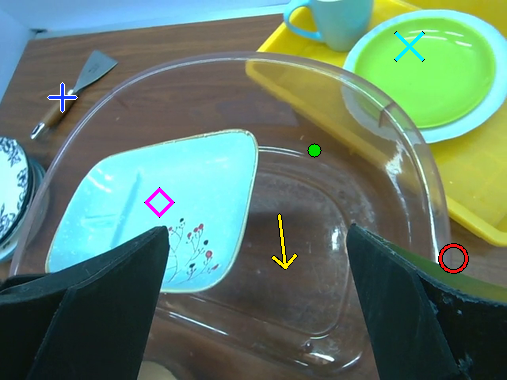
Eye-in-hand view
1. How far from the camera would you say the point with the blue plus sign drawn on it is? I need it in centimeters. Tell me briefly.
Around 65.4 cm.
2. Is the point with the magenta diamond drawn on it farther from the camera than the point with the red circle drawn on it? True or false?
false
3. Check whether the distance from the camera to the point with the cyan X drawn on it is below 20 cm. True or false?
false
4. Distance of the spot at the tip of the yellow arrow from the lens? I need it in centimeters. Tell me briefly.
Roughly 39.3 cm from the viewpoint.
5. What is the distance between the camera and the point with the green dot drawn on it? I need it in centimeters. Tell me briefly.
Estimated at 42.3 cm.
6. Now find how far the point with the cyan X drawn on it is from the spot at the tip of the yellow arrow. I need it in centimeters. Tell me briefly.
Straight line: 31.8 cm.
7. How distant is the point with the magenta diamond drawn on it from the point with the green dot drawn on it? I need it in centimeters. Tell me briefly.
I get 22.6 cm.
